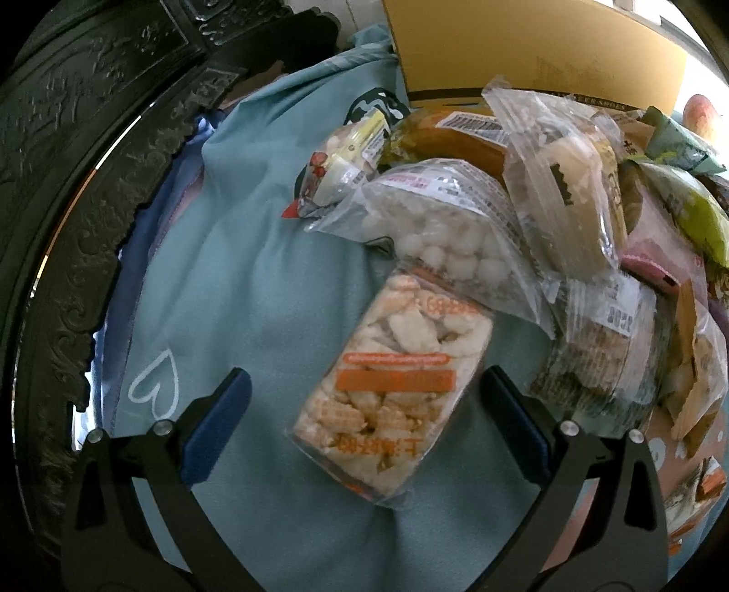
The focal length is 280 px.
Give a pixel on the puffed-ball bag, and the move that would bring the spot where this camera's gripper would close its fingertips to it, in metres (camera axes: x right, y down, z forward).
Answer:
(451,232), offset (0.033, -0.056, -0.030)

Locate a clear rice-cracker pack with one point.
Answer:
(392, 391)

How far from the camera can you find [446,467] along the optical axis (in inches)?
3.79

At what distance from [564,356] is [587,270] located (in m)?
0.04

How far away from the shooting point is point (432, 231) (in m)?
0.10

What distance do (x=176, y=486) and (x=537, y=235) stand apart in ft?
0.42

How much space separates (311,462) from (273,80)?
46.2 centimetres

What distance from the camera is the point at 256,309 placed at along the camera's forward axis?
0.15m

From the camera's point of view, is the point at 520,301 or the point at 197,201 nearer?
the point at 520,301

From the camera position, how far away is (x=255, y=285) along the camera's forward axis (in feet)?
0.52

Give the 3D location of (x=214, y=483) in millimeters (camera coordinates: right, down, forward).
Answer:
(-80, 105, 109)

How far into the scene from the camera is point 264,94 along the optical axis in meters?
0.24

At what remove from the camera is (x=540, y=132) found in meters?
0.06

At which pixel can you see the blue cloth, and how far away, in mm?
[218,273], 168 mm

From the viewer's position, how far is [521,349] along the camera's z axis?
11.0 cm

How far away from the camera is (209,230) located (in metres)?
0.19

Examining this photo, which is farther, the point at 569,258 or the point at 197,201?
the point at 197,201

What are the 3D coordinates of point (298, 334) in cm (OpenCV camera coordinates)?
(-3.3, 2.3, 13.9)

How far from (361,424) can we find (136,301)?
0.20m

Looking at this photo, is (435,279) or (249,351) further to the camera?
(249,351)
